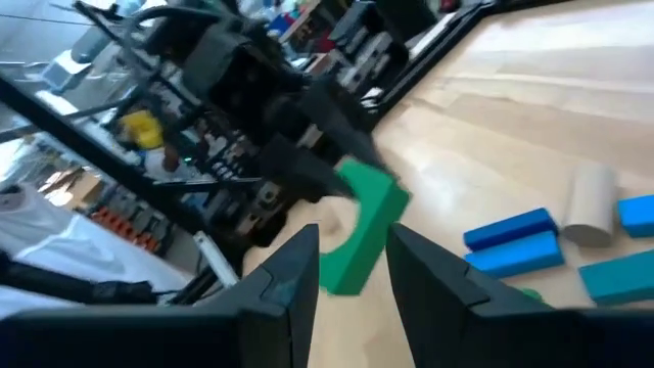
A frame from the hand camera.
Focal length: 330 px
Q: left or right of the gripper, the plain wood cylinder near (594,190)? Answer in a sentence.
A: Compared with the jaws, the plain wood cylinder near (594,190) is off to the right.
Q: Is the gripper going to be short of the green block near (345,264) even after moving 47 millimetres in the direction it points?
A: No
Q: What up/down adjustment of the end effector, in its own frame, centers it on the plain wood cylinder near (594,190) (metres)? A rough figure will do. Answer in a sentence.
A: The gripper's vertical error to the plain wood cylinder near (594,190), expressed in its own frame, is 0.04 metres down.
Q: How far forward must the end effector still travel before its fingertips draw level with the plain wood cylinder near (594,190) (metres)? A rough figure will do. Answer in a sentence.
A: Projected onto the approach axis, the distance from the fingertips to the plain wood cylinder near (594,190) comes to 0.14 metres.
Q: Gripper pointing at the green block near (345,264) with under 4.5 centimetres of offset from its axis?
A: Yes
